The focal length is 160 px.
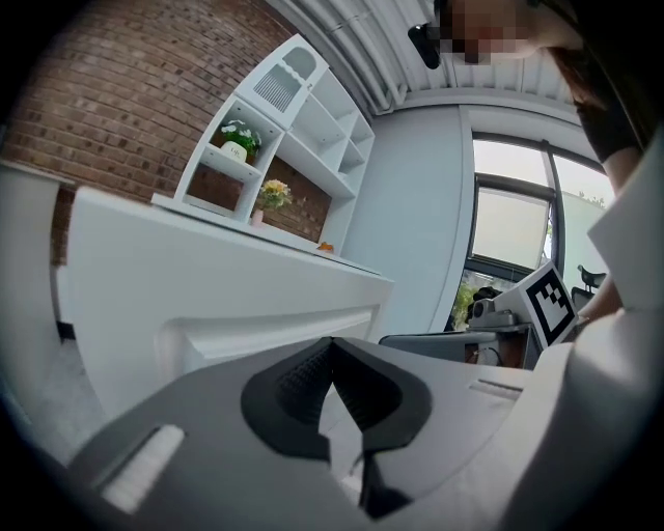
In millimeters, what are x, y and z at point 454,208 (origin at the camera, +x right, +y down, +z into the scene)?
(969, -415, 998)

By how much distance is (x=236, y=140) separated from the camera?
504 mm

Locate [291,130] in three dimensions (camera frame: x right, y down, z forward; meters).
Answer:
(-0.220, -0.741, 0.711)

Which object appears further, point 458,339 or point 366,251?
point 366,251

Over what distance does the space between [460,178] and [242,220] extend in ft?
5.219

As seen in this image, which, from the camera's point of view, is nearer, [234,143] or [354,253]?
[234,143]

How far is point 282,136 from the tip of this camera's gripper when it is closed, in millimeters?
842

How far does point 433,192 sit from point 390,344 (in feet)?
4.668

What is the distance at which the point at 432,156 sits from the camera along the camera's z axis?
1.139 m

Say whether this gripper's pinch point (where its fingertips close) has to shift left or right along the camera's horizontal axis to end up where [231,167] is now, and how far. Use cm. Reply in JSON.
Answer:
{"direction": "left", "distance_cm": 43.9}

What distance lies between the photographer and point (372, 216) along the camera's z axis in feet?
4.516

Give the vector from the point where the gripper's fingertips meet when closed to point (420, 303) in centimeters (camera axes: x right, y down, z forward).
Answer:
(66.0, 25.3, 93.7)

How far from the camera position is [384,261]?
125.4 centimetres

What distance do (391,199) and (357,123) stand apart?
28.35 inches

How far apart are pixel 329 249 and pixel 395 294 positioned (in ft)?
2.058

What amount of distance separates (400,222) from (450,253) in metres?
0.465

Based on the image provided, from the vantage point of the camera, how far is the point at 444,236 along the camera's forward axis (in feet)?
3.353

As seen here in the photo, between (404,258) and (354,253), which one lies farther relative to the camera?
(354,253)

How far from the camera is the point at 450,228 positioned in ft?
3.289

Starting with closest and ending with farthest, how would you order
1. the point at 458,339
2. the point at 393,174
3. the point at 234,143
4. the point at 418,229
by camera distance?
the point at 458,339 → the point at 234,143 → the point at 418,229 → the point at 393,174

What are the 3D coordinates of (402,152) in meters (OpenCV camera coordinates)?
(0.720, -1.102, 1.309)

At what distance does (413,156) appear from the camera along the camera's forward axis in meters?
1.241

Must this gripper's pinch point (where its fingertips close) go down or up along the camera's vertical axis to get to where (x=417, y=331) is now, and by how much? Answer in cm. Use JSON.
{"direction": "down", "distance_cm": 46.1}

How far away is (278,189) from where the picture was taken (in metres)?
0.700

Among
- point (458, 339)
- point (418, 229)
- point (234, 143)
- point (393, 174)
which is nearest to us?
point (458, 339)

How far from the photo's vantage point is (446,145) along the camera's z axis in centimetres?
106.8

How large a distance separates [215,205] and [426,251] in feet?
4.576
